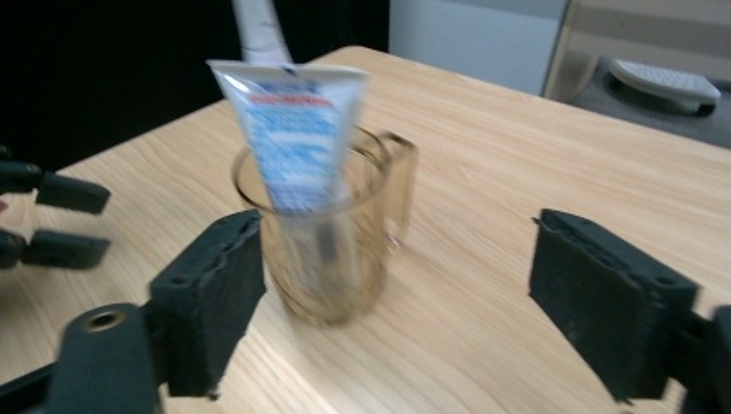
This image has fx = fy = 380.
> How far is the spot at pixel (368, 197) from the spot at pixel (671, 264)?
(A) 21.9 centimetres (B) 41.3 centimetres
(A)
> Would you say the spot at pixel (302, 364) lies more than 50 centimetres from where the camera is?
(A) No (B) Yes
(A)
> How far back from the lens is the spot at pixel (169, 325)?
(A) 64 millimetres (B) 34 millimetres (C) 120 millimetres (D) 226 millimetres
(A)
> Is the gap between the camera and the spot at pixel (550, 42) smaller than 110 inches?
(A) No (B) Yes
(B)
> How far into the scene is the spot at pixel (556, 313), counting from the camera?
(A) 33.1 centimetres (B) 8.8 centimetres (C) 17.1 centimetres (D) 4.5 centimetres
(B)
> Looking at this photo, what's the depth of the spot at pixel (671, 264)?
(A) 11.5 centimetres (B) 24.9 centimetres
(B)
